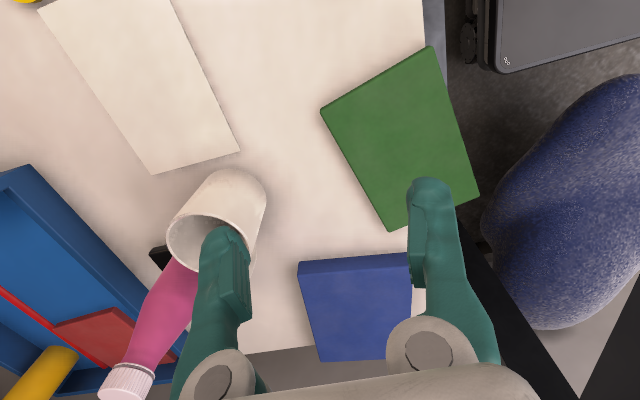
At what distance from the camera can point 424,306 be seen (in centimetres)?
42.9

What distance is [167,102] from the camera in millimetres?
264

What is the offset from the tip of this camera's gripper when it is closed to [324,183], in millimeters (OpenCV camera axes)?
(4, -28, 190)

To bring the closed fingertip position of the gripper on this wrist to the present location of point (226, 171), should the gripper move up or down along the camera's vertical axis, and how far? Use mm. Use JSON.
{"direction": "up", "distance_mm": 40}

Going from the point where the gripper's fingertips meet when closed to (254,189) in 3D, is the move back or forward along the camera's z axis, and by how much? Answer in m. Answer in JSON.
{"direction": "forward", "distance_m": 0.170}

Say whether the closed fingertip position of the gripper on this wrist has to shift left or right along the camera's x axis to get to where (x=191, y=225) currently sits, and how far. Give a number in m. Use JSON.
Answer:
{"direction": "left", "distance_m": 0.135}

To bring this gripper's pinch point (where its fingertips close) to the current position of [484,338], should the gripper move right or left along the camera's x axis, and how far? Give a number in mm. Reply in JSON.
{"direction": "right", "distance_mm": 34}

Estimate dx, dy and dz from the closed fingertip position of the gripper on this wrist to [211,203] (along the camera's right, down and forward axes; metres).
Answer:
(-0.096, -0.007, 0.119)

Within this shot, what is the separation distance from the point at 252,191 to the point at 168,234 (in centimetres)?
8.7

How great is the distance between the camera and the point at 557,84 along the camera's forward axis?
932 millimetres

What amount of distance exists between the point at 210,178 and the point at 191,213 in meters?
0.068

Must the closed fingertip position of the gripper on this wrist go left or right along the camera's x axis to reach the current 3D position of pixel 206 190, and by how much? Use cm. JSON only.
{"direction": "left", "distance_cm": 10.9}

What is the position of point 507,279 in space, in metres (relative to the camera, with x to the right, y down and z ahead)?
(0.612, 0.260, 0.897)

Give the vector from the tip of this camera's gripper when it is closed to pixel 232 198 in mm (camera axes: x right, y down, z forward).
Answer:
(-83, -11, 134)

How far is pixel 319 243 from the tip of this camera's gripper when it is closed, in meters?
0.244

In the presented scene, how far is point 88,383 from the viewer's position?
1.686ft

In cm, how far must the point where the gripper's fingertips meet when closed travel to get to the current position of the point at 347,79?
17.9

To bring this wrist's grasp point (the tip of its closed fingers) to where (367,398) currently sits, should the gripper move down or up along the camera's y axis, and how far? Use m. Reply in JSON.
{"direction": "down", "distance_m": 0.020}

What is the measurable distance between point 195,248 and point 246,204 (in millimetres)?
74

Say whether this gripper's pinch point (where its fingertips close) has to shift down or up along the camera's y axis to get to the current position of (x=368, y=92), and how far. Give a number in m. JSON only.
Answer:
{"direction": "up", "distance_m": 0.106}
